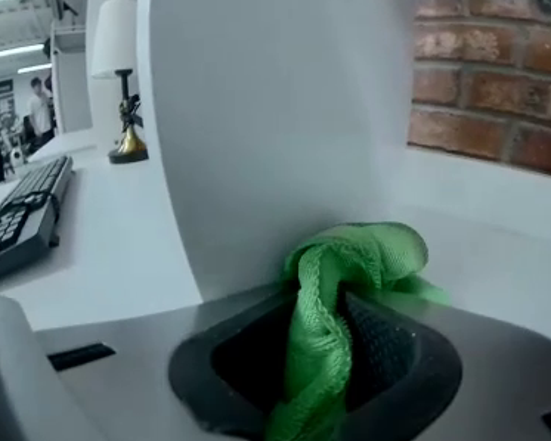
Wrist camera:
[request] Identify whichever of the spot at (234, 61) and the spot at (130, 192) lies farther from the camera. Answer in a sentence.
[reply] Between the spot at (130, 192) and the spot at (234, 61), the one that lies farther from the camera is the spot at (130, 192).
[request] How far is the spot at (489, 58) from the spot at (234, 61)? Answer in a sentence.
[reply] The actual distance between the spot at (489, 58) and the spot at (234, 61) is close to 11.6 inches.
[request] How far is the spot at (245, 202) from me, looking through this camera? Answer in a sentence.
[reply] The camera sees the spot at (245, 202) at a depth of 3.0 inches.
